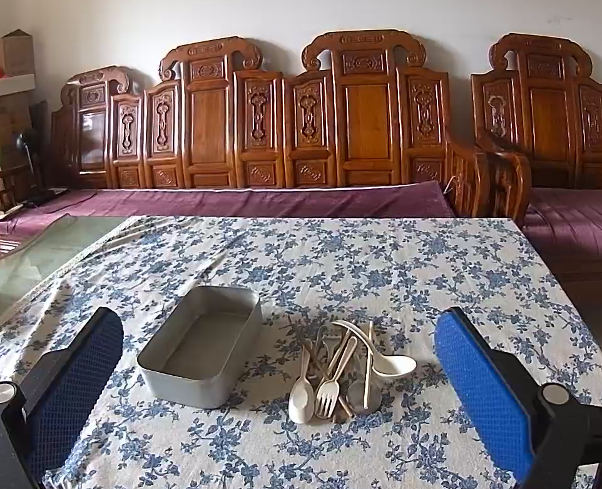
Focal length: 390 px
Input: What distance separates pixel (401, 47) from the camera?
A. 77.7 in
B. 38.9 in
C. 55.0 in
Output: C
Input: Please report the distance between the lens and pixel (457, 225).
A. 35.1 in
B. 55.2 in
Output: A
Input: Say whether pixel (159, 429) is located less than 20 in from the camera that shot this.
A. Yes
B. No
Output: A
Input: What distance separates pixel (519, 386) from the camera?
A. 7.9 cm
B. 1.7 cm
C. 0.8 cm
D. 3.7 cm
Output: A
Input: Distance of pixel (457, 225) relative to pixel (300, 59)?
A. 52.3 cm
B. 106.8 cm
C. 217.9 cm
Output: B
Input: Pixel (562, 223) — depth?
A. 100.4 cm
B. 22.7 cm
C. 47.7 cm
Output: A
